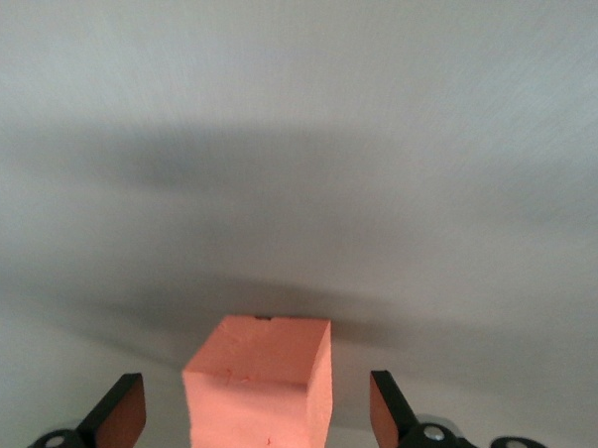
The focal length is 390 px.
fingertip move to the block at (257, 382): 0 millimetres to the left, 1 millimetre down and 1 millimetre back
